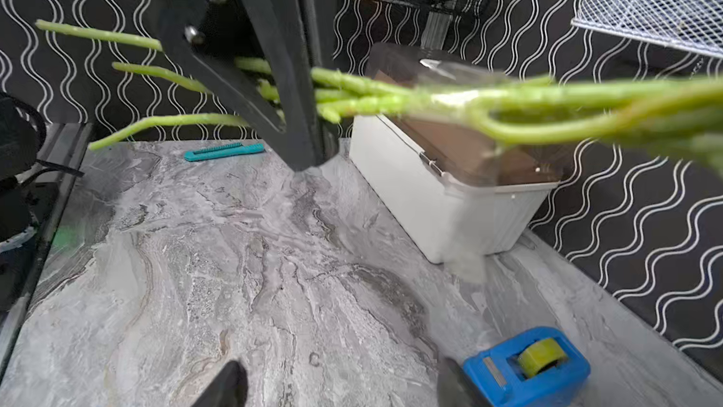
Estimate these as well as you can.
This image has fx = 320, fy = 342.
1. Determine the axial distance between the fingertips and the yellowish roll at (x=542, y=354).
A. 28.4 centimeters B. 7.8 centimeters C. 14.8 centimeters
C
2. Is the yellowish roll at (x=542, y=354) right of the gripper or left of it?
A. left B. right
B
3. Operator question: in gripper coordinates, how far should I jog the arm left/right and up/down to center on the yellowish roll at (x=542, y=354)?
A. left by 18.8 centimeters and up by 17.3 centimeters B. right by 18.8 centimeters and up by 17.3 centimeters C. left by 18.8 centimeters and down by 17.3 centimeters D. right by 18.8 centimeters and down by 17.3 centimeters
D
